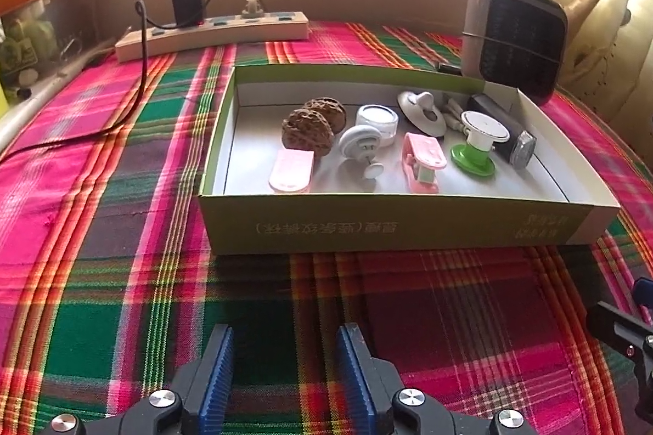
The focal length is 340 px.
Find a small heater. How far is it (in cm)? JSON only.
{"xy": [514, 27], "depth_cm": 21.5}
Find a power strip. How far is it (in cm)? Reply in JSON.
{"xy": [286, 24], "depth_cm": 35.1}
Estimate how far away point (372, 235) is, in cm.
14.1
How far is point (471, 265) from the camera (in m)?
0.147
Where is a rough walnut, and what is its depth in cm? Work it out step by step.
Location: (304, 128)
Edge pixels: (282, 125), (333, 136)
Apparent size = sqrt((333 - 282)**2 + (136 - 125)**2) = 52 px
True size ~ 2.8 cm
Distance = focal length * true size / apparent size = 340 * 2.8 / 52 = 18.3 cm
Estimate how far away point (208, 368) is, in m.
0.091
